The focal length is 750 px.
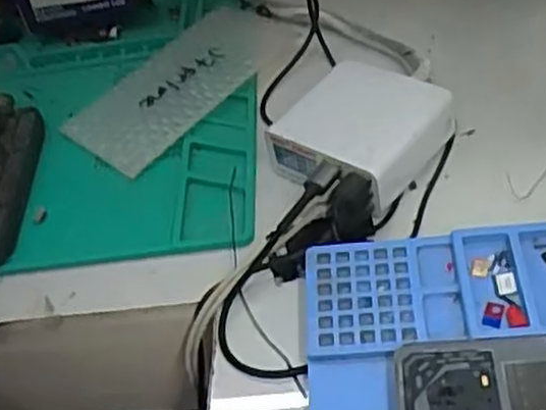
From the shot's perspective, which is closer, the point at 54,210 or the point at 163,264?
the point at 163,264

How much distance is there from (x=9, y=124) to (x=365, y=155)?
0.927 feet

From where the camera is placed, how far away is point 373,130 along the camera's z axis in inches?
17.25

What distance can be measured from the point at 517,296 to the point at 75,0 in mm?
448

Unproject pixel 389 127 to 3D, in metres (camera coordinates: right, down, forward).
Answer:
(0.068, -0.045, 0.439)

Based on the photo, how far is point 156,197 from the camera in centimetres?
50.1

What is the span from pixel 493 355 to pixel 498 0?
0.379m

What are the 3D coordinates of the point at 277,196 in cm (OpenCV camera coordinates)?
(0.3, -0.6, 53.7)

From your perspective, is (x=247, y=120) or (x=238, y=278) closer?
(x=238, y=278)

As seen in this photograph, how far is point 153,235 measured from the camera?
474mm

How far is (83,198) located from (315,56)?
21.0 cm

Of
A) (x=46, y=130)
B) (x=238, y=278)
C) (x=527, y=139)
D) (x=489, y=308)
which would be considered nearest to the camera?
(x=489, y=308)

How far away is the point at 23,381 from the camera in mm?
493

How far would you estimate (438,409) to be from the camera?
0.336 meters

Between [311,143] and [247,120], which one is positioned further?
[247,120]

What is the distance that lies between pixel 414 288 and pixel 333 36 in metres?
0.275

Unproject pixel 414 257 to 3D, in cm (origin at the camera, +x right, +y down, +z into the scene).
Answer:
(7.7, 2.9, 40.9)

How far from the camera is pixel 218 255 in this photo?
1.492 ft

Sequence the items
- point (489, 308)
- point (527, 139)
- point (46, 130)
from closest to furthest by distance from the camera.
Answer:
point (489, 308) → point (527, 139) → point (46, 130)

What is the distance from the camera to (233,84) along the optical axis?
1.817 ft

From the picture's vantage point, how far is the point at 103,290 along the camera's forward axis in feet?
1.496

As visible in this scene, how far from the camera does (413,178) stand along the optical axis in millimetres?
462
